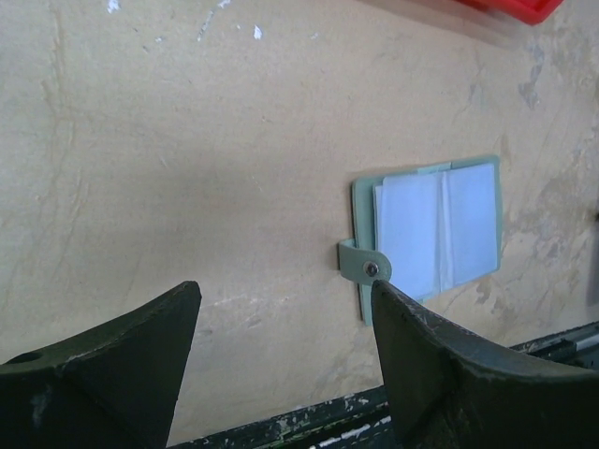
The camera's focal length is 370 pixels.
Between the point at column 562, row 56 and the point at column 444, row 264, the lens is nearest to the point at column 444, row 264.
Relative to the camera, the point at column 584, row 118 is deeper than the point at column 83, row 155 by 0.223 m.
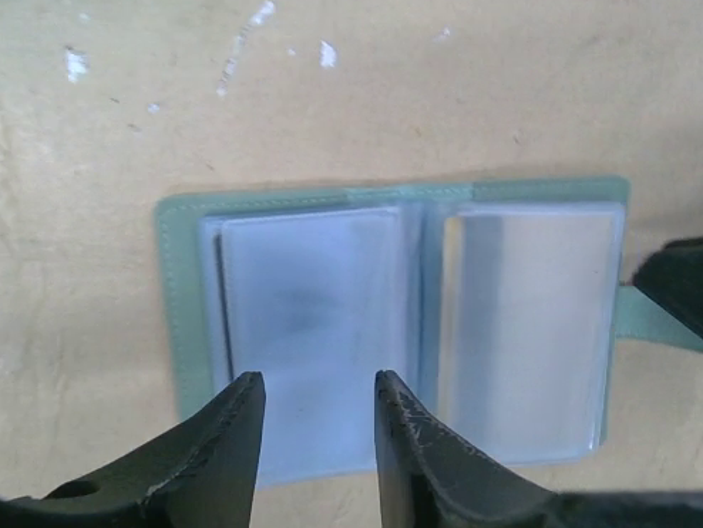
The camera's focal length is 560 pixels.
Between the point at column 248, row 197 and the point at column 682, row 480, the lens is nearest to the point at column 248, row 197.
